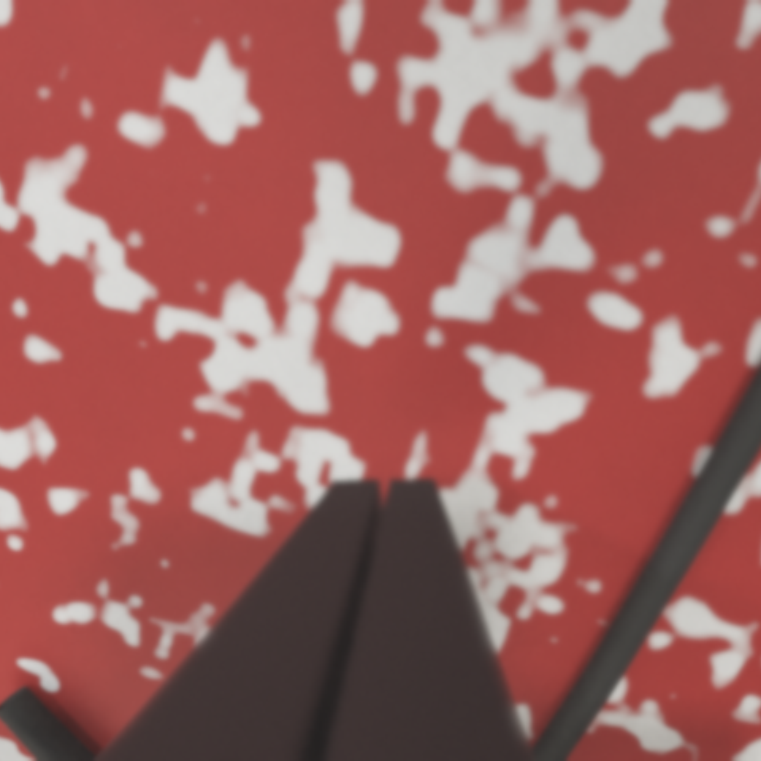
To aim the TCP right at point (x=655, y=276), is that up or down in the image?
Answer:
Up.
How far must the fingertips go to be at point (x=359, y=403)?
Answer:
1.4 cm.
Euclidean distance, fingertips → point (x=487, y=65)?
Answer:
5.2 cm.
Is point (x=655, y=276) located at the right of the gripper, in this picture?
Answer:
Yes.
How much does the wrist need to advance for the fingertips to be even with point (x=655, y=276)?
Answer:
1.2 cm.
